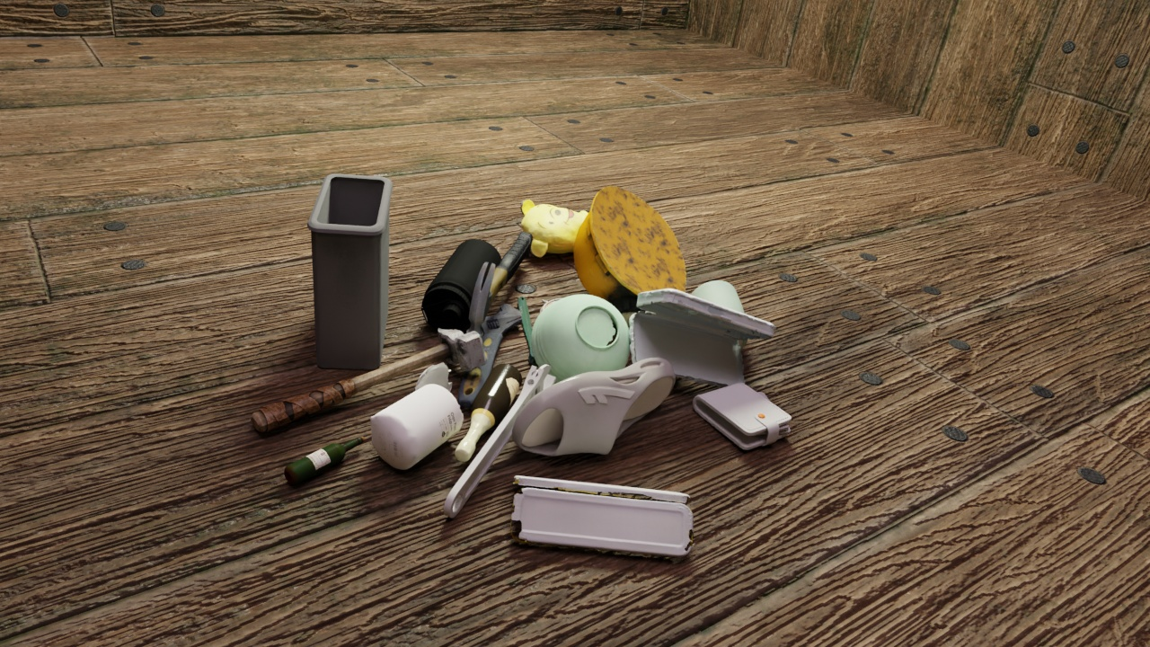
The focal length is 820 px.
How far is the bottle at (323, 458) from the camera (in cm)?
98.3
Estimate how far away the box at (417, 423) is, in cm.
103.9
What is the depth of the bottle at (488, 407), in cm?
107.6
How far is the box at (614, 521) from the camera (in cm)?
95.4
